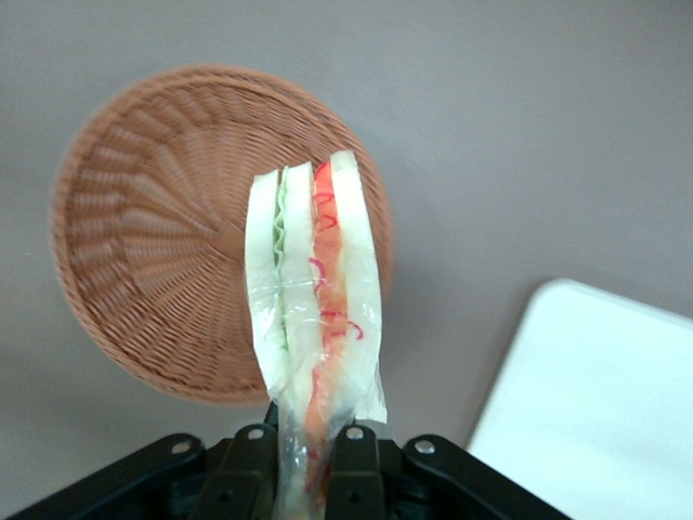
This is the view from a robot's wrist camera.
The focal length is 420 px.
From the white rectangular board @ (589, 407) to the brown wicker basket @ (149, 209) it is 49.0 cm.
